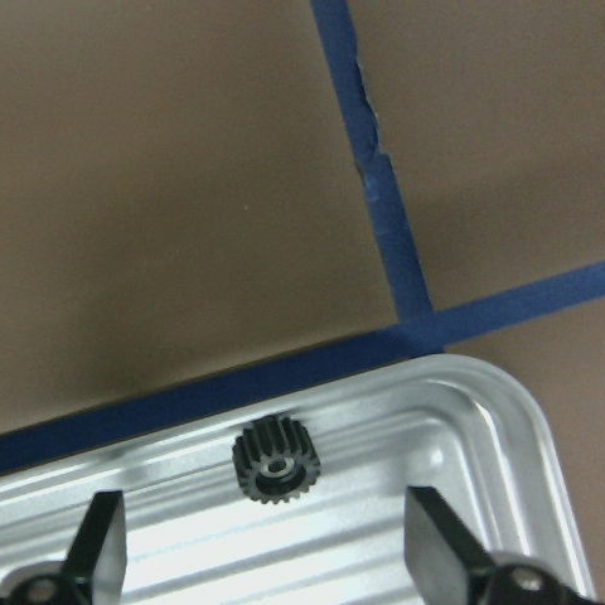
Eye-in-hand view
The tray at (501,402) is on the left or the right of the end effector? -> right
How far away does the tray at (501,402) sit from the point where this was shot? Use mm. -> about 160 millimeters
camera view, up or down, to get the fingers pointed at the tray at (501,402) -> up
